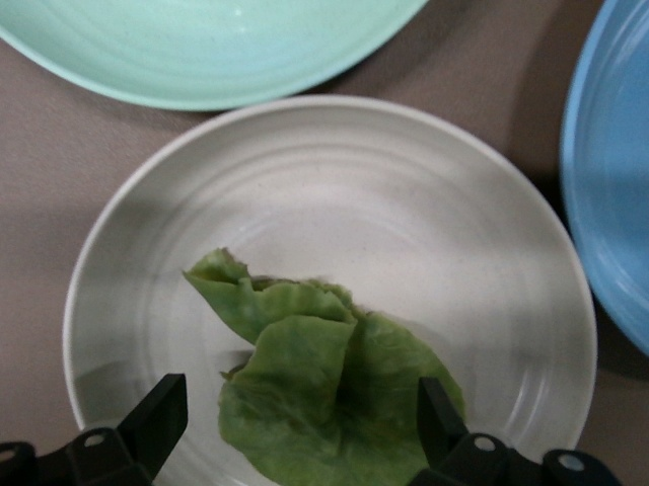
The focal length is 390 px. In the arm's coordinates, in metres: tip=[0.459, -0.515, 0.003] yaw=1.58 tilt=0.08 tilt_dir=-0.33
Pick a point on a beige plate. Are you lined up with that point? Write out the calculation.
Beige plate: pixel (406, 222)
Spot straight below the gripper: (303, 395)
Offset right in the picture: about 0.043 m
Offset up in the picture: about 0.072 m
Picture right, in the arm's axes = (cos(yaw), sin(yaw)) = (cos(1.58), sin(1.58)) = (-0.009, 1.000)
Picture up, in the arm's axes = (-sin(yaw), cos(yaw)) = (-1.000, -0.009)
Move = offset right * picture right + offset up * picture up = 0.043 * (-0.009, 1.000) + 0.072 * (-1.000, -0.009) = (-0.072, 0.042) m
Target = tip + move = (0.459, -0.515) + (-0.072, 0.042) = (0.387, -0.473) m
Distance to move = sqrt((-0.072)^2 + 0.042^2) = 0.083 m
Lined up (within 0.02 m)? 0.083 >= 0.02, so no
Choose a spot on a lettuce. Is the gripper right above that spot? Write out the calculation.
Lettuce: pixel (325, 394)
Spot straight below the gripper: (303, 395)
Offset right in the picture: about 0.010 m
Offset up in the picture: about 0.008 m
Picture right, in the arm's axes = (cos(yaw), sin(yaw)) = (cos(1.58), sin(1.58)) = (-0.009, 1.000)
Picture up, in the arm's axes = (-sin(yaw), cos(yaw)) = (-1.000, -0.009)
Move = offset right * picture right + offset up * picture up = 0.010 * (-0.009, 1.000) + 0.008 * (-1.000, -0.009) = (-0.008, 0.010) m
Target = tip + move = (0.459, -0.515) + (-0.008, 0.010) = (0.451, -0.505) m
Distance to move = sqrt((-0.008)^2 + 0.010^2) = 0.013 m
Lined up (within 0.02 m)? 0.013 < 0.02, so yes
